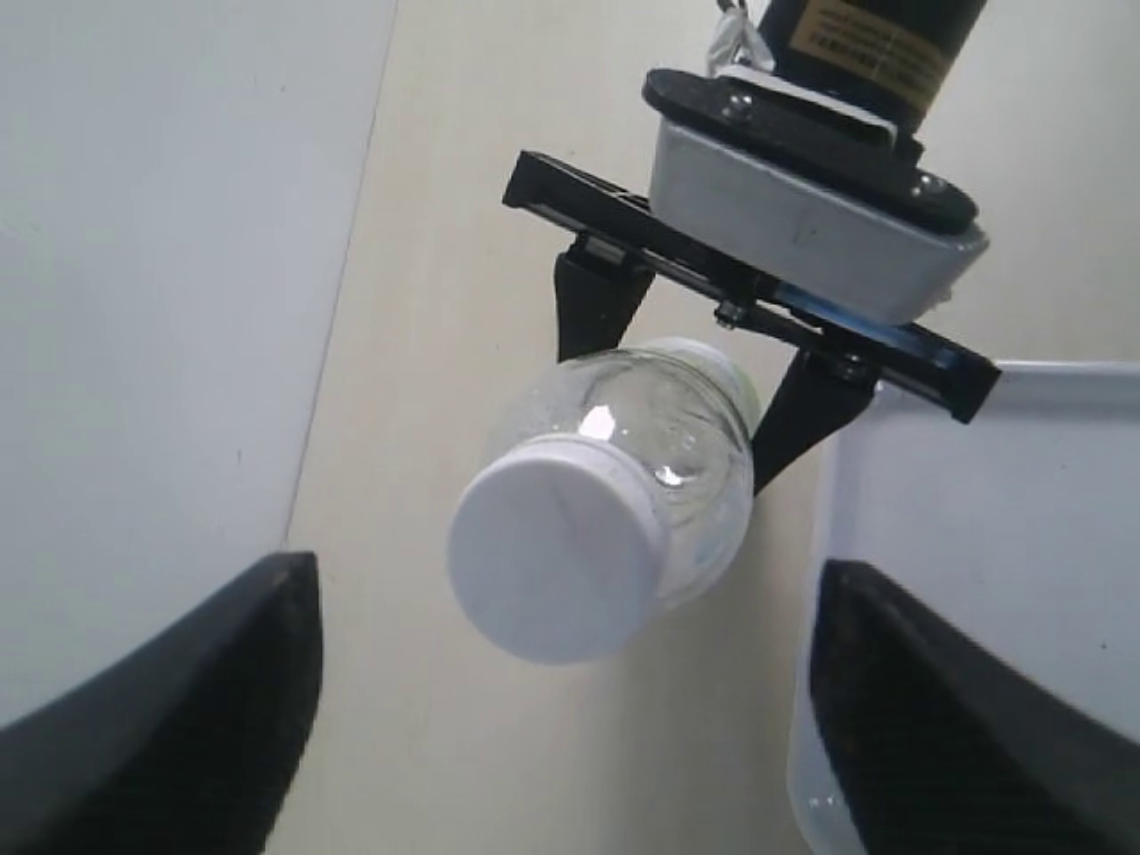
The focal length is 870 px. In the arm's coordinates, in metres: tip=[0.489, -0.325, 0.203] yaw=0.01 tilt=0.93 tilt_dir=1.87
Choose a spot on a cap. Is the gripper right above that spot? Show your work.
Cap: pixel (554, 558)
Going straight down, the gripper lands at: (812, 790)
Error right in the picture ≈ -0.012 m
Error up in the picture ≈ 0.017 m
Picture right, in the arm's axes = (cos(yaw), sin(yaw)) = (cos(0.01), sin(0.01)) = (1.000, 0.010)
Picture up, in the arm's axes = (-sin(yaw), cos(yaw)) = (-0.010, 1.000)
Move = error right × picture right + error up × picture up = -0.012 × (1.000, 0.010) + 0.017 × (-0.010, 1.000) = (-0.012, 0.017) m
Goal = tip + move = (0.489, -0.325) + (-0.012, 0.017) = (0.477, -0.308) m
Length of the move = √((-0.012)² + 0.017²) = 0.021 m
Lined up (within 0.02 m)? 0.021 ≥ 0.02, so no
